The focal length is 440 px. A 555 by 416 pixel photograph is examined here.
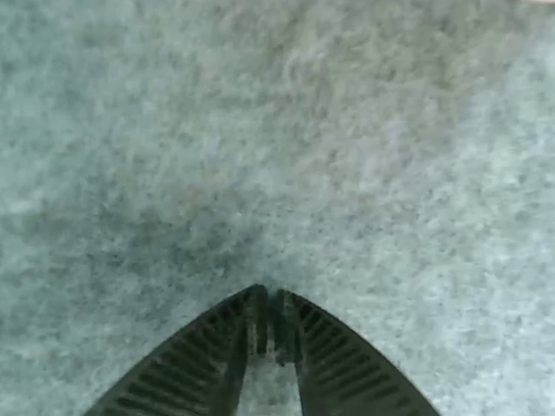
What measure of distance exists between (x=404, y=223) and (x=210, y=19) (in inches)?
3.40

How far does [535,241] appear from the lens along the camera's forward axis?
0.451ft

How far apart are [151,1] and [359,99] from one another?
0.07 m

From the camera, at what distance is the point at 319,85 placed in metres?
0.14

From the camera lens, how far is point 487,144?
137 millimetres

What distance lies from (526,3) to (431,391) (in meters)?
0.12

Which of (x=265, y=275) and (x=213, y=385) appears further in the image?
(x=265, y=275)

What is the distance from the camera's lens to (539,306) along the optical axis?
0.453 ft

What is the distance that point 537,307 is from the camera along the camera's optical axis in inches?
5.44

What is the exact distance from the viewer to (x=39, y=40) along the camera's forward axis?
13.9cm

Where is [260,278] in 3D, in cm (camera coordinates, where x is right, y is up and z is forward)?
(-0.5, -2.2, 14.1)

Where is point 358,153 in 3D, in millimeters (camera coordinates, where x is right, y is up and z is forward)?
(25, 17, 138)

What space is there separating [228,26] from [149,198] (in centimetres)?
5.8

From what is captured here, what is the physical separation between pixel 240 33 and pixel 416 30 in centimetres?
5.3

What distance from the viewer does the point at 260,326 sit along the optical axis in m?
0.12

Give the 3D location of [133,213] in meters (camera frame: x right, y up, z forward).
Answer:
(-0.045, -0.002, 0.141)

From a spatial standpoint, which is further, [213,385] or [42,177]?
[42,177]

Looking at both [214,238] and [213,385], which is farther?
[214,238]

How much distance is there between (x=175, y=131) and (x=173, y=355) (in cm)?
7.1

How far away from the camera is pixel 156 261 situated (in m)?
0.14

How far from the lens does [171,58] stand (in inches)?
5.45
